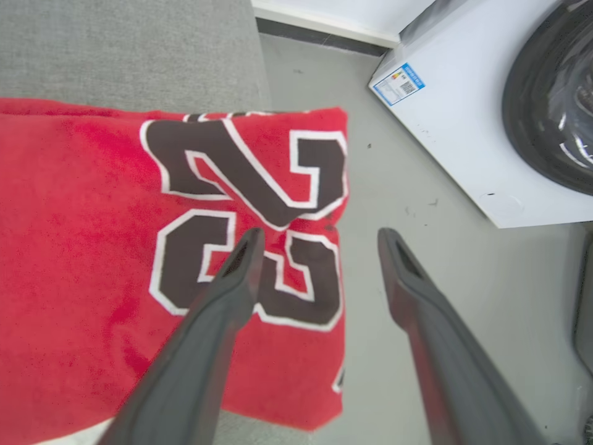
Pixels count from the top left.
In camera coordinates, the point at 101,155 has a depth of 5.6 inches.
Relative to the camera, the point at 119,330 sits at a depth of 5.6 inches.
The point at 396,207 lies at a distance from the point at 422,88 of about 11.3 inches.
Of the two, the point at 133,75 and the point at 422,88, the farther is the point at 422,88.
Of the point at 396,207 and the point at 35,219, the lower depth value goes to the point at 35,219.
